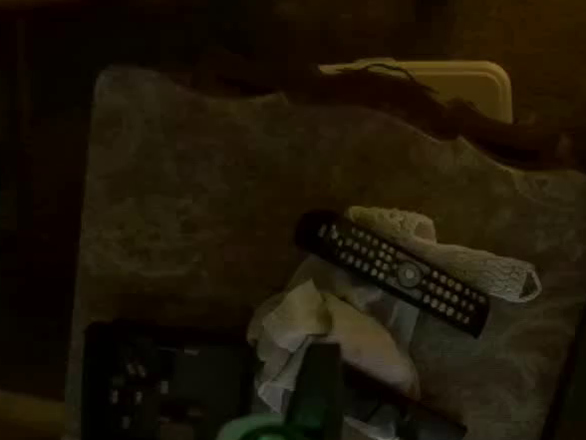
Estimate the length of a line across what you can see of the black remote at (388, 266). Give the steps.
Actual size: about 21.9 cm
Endpoints: (299, 220), (487, 317)
Size in the image = sqrt((487 - 299)^2 + (317 - 220)^2) = 212 px
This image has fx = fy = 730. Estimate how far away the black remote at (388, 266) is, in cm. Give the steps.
Depth = focal length * actual size / size in the image = 730 * 21.9 / 212 = 75.4 cm
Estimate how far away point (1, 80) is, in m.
1.02
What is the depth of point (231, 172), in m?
0.73
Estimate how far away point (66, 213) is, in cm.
129.6
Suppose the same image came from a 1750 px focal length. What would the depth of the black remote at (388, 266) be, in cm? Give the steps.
Depth = focal length * actual size / size in the image = 1750 * 21.9 / 212 = 180.8 cm
